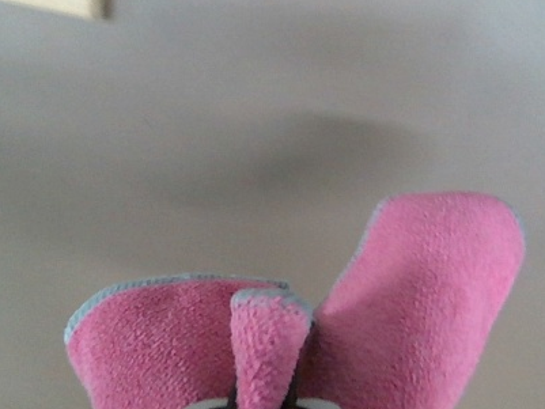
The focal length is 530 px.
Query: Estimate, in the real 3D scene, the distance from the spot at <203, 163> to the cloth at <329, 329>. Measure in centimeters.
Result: Roughly 35.0 centimeters
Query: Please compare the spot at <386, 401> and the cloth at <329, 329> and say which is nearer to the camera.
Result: The spot at <386, 401>
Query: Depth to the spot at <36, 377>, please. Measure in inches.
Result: Roughly 26.8 inches
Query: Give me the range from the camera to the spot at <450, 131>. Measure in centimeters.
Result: Roughly 42.1 centimeters
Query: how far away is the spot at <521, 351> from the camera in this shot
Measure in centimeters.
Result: Roughly 46.7 centimeters
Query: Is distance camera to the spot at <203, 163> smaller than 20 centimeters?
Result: No
